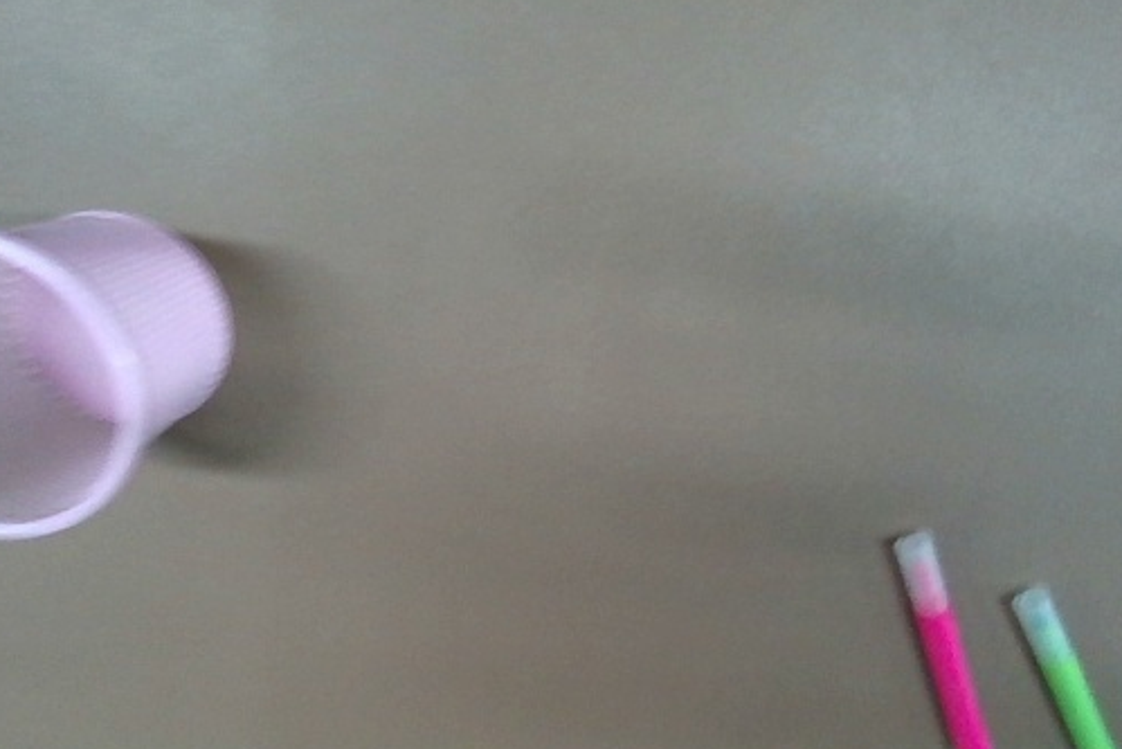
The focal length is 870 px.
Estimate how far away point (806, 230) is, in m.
0.32
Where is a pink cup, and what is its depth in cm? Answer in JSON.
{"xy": [10, 367], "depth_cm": 31.0}
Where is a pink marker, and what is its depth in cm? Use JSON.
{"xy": [938, 628], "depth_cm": 38.7}
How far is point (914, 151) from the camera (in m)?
0.31
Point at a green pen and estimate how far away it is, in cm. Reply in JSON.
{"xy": [1033, 606], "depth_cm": 38.6}
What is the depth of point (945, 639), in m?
0.39
